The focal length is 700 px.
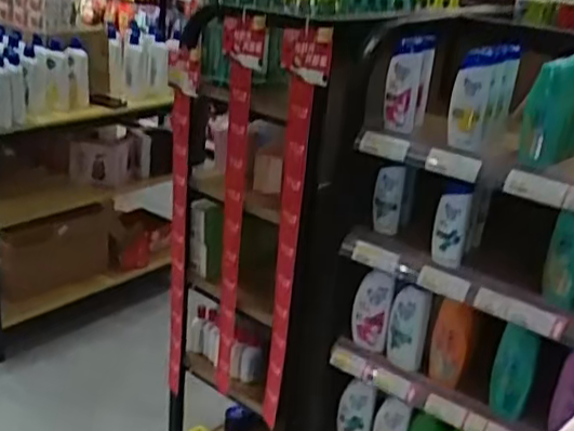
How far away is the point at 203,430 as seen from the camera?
6.650 ft

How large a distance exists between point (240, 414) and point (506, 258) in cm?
108.7

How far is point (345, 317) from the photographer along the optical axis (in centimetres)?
150.3

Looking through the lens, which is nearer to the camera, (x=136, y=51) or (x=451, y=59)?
(x=451, y=59)

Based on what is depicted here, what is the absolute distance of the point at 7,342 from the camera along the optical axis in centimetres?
270.9

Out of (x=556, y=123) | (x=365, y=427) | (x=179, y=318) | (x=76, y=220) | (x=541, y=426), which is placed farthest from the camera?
(x=76, y=220)

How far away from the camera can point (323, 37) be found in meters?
1.293

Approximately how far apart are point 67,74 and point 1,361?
1069 millimetres

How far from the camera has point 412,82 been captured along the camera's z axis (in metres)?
1.300

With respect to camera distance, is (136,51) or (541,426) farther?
(136,51)

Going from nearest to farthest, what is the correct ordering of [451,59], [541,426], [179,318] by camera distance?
[541,426], [451,59], [179,318]

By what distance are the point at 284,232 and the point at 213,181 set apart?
31.5 cm

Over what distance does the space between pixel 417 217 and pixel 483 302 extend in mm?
232

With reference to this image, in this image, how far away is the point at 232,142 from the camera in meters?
1.541

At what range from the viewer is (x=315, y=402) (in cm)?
160.8

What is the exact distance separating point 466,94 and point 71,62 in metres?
1.708

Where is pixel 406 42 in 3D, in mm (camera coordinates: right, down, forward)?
(201, -289, 1187)

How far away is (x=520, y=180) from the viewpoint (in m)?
1.134

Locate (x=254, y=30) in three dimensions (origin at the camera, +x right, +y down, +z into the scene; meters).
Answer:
(-0.068, -0.385, 1.470)

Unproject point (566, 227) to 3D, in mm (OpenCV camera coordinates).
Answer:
(456, 20, 1160)

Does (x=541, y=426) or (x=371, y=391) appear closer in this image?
(x=541, y=426)

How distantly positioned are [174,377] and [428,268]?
0.886 meters

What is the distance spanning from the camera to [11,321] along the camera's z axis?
8.919 feet
